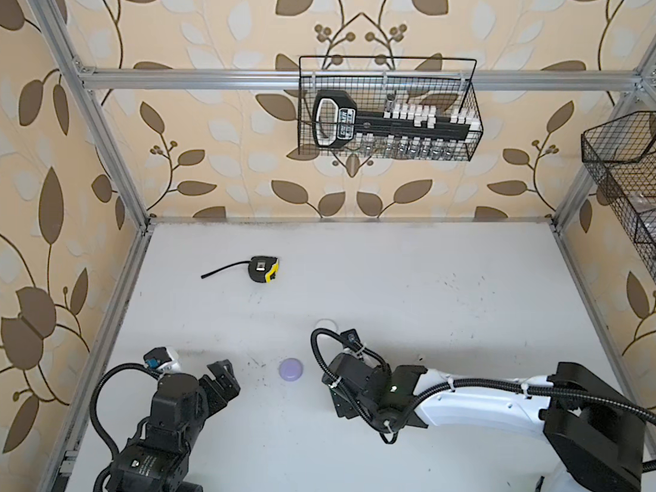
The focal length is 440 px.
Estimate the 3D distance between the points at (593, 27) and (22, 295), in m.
1.19
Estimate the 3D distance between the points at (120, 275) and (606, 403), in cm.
111.0
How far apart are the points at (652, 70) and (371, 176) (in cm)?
62.2
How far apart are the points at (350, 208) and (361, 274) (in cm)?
23.1
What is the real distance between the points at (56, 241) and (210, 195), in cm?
40.9
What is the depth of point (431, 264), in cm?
114.0
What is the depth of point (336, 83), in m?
0.93
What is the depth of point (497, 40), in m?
0.88
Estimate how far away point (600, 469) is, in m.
0.44
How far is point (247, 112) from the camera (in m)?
1.01
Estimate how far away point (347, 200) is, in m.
1.22
